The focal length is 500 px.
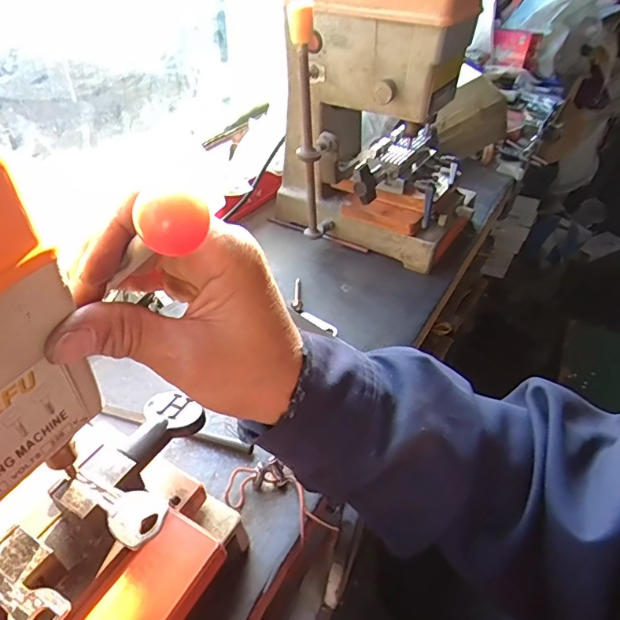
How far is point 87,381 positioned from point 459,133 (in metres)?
0.59

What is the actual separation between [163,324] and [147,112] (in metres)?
0.47

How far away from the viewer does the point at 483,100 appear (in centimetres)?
58.2

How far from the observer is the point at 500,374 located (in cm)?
120.3

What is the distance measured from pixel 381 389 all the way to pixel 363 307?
26.1cm

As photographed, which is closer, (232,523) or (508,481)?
(508,481)

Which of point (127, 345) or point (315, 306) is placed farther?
point (315, 306)

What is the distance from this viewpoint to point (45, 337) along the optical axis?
18.9 centimetres

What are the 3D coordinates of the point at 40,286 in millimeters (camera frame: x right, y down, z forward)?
(-98, -9, 181)

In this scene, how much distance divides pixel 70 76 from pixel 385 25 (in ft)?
1.02

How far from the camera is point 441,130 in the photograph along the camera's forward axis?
0.65m

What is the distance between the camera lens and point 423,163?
1.828 ft

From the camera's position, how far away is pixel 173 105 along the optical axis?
62.0 cm

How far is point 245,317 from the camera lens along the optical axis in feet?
0.70

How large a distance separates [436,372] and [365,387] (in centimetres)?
4.9

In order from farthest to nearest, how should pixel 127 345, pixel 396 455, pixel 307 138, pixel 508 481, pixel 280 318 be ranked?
1. pixel 307 138
2. pixel 508 481
3. pixel 396 455
4. pixel 280 318
5. pixel 127 345

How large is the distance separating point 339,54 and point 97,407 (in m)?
0.40

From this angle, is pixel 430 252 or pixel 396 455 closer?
pixel 396 455

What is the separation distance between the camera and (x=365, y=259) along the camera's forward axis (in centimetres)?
58.0

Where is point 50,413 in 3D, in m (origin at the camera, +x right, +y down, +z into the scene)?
(-0.111, 0.044, 0.212)

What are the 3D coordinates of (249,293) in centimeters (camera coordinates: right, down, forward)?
(-2.6, -0.7, 21.3)

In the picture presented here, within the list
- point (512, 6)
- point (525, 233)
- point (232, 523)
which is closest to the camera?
point (232, 523)

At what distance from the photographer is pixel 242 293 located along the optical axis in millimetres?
212
